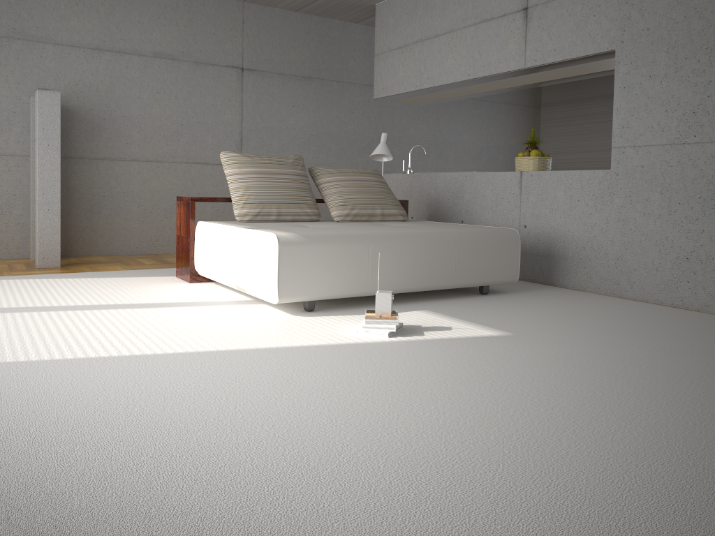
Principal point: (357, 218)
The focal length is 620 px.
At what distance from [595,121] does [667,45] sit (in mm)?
5497

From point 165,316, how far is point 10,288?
170cm

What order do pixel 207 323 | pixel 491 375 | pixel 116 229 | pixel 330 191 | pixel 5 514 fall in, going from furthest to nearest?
pixel 116 229 → pixel 330 191 → pixel 207 323 → pixel 491 375 → pixel 5 514

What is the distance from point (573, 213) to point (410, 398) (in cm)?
338

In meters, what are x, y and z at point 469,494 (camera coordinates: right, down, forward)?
(0.30, 0.73, 1.63)

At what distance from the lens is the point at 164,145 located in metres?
7.32

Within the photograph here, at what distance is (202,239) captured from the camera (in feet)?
16.2

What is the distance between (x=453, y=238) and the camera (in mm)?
4552

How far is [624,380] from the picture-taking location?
267 cm

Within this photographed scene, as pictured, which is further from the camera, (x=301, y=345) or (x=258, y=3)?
(x=258, y=3)

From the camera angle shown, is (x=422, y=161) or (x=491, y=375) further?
(x=422, y=161)

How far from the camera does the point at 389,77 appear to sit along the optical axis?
7.50 meters

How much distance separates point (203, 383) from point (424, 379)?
0.92m

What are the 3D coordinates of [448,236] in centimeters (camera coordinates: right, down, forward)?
(67, 13, 453)

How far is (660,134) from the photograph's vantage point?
459 cm

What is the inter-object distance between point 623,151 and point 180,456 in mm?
4176

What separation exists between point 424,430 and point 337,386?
21.4 inches

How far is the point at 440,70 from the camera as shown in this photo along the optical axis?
6703 millimetres

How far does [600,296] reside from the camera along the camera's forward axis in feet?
16.0

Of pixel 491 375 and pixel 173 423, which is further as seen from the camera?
pixel 491 375

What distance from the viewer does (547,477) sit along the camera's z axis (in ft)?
5.69

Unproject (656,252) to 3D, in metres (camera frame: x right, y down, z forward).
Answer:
(2.24, 0.25, 4.61)

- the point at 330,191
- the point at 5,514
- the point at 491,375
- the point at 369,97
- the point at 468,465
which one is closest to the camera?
the point at 5,514
